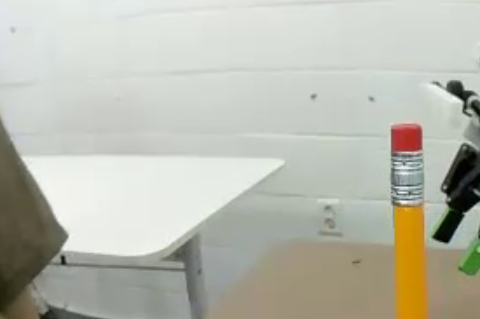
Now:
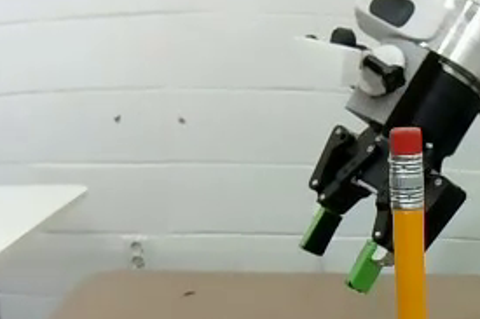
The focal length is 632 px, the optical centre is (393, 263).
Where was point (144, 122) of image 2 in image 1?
[336, 100]
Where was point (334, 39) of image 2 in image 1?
[448, 87]
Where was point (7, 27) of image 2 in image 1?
[208, 13]
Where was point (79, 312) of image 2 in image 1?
[267, 274]
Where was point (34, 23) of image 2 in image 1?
[232, 10]
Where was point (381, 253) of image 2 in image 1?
out of view
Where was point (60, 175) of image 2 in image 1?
[260, 144]
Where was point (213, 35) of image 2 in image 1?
[398, 23]
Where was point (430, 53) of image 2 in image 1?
out of view
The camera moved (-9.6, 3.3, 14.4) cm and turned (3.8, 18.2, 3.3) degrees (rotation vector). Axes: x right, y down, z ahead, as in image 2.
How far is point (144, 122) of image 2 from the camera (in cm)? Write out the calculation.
Match in image 1: (336, 100)
Lens distortion: too large to triangulate
Depth ≈ 154.7 cm
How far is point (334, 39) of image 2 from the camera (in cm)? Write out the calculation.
Match in image 1: (448, 87)
Lens distortion: too large to triangulate
Depth ≈ 40.4 cm
